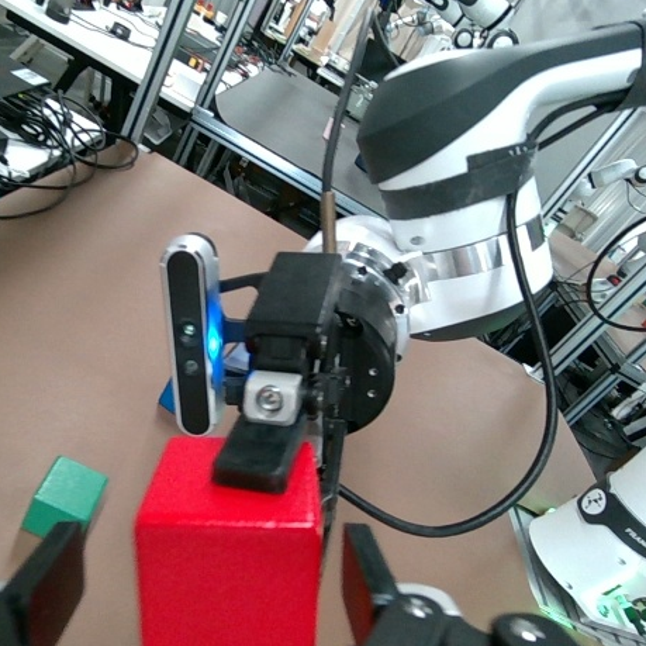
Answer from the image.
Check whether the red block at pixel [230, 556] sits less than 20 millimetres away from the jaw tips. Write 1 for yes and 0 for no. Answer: 1
